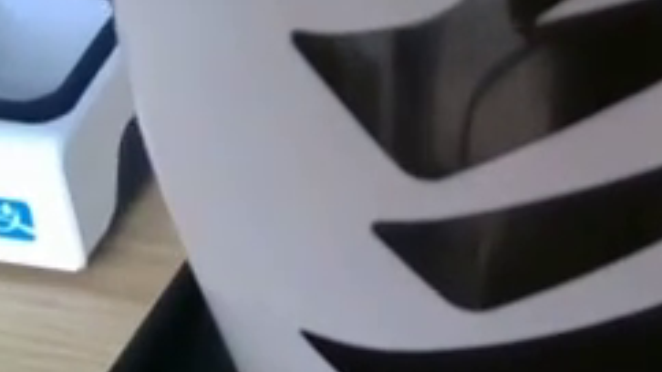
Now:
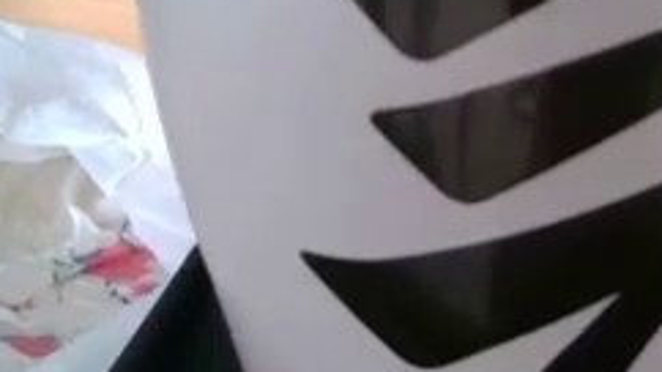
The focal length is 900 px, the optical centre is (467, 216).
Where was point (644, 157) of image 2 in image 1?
moved
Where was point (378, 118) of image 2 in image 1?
moved
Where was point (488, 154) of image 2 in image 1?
moved
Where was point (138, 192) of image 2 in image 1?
out of view
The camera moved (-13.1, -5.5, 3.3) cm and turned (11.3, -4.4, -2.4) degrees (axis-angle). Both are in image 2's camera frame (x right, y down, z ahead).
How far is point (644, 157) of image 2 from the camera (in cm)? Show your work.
Same point in image 1: it moved, so can't triangulate
Depth ~ 5.7 cm
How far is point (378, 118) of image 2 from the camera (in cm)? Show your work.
Same point in image 1: it moved, so can't triangulate
Depth ~ 5.7 cm
